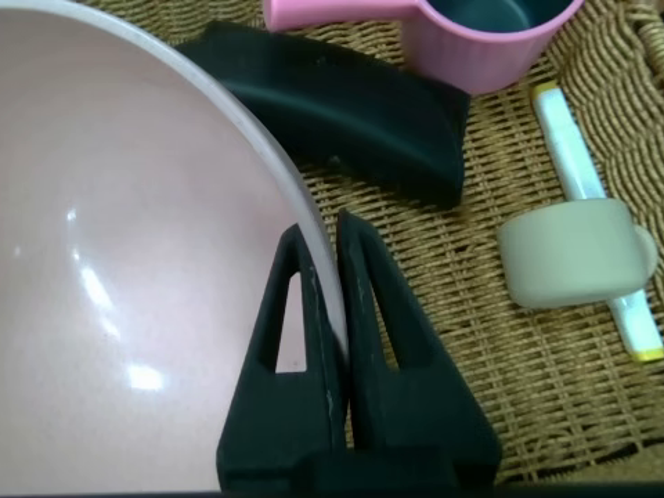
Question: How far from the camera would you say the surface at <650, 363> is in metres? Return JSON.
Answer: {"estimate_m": 0.237}

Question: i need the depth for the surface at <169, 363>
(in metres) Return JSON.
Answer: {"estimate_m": 0.156}

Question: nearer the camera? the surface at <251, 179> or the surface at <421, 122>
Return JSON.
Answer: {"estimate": "surface at <251, 179>"}

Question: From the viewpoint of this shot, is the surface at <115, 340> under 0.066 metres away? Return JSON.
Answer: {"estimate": false}

